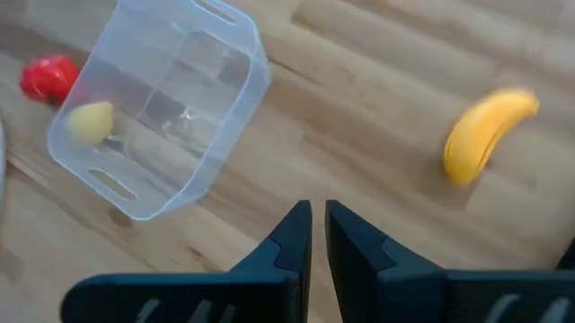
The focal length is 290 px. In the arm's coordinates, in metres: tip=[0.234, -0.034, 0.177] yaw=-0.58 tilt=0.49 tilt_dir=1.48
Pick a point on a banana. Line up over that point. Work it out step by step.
Banana: at (509, 106)
Where the gripper would land: (347, 194)
Offset right in the image ≈ 0.144 m
Offset up in the image ≈ 0.080 m
Image right, in the arm's axes = (cos(yaw), sin(yaw)) = (cos(-0.58), sin(-0.58)) = (0.836, -0.548)
Image up, in the arm's axes = (-sin(yaw), cos(yaw)) = (0.548, 0.836)
Move = offset right × image right + offset up × image up = 0.144 × (0.836, -0.548) + 0.080 × (0.548, 0.836) = (0.164, -0.012) m
New position = tip + move = (0.234, -0.034) + (0.164, -0.012) = (0.398, -0.046) m
Distance to move = √(0.164² + (-0.012)²) = 0.164 m
Lined up before moving (within 0.02 m)? 0.164 ≥ 0.02, so no
